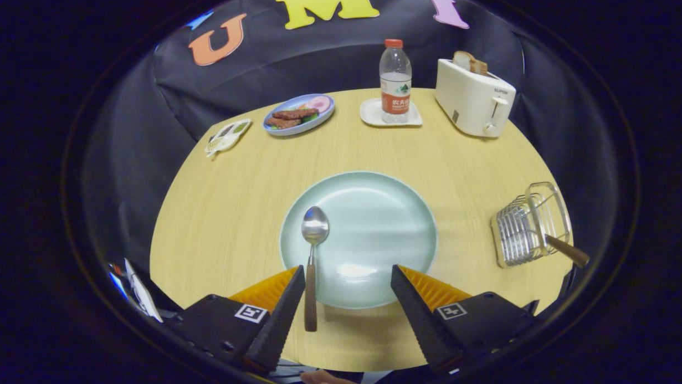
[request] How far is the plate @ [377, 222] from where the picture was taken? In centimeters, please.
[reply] 23.6 centimeters
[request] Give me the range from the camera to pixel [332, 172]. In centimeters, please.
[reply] 31.3 centimeters
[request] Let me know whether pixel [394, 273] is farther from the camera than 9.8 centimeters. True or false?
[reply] True
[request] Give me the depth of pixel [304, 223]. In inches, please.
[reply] 9.8 inches
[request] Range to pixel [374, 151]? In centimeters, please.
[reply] 32.5 centimeters
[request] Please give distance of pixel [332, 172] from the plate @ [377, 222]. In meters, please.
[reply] 0.133 meters
